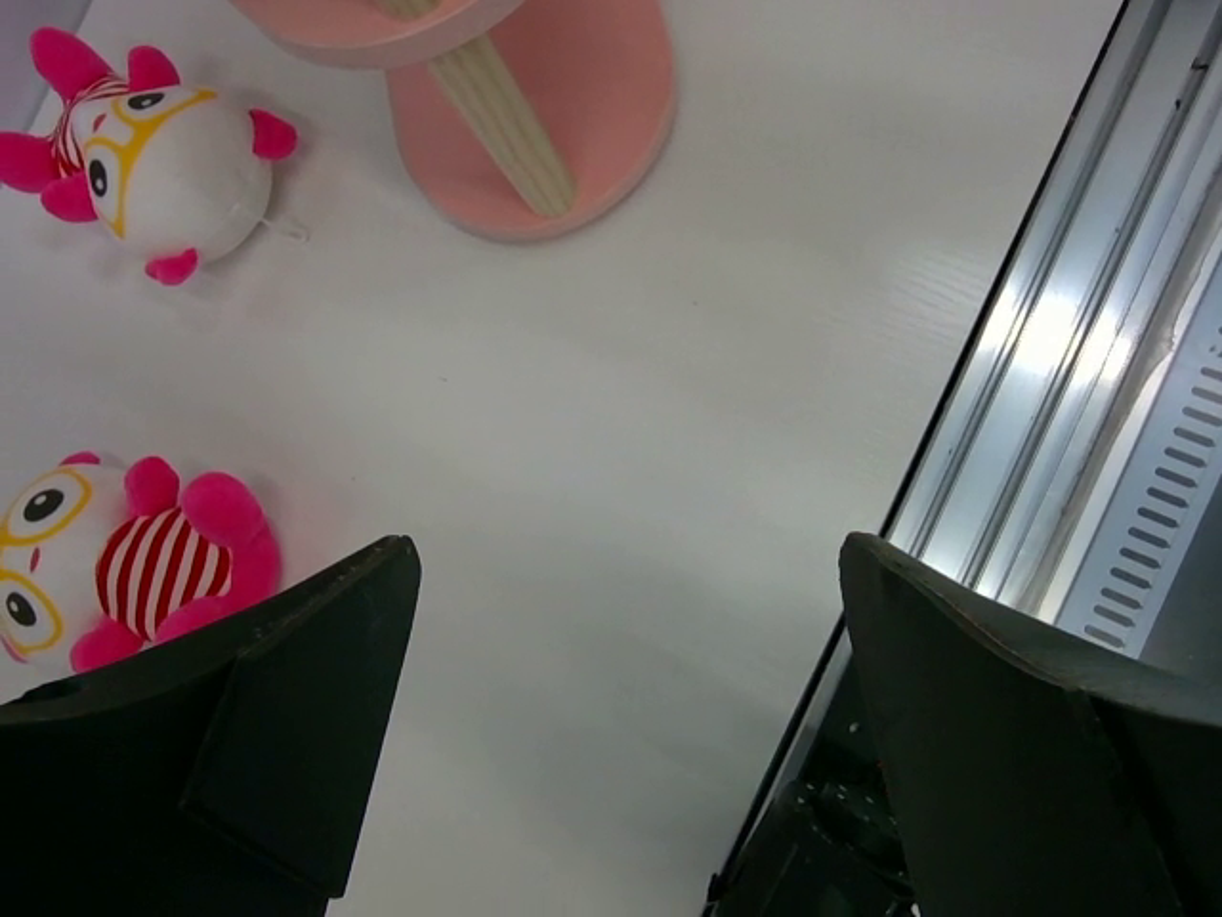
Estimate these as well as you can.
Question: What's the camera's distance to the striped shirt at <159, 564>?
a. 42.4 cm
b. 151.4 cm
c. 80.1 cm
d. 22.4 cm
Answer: a

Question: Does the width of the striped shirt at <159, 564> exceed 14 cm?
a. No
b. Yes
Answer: a

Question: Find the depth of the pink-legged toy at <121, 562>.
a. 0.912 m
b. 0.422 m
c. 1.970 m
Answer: b

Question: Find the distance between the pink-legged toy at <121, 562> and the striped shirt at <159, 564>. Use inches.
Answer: 0.8 in

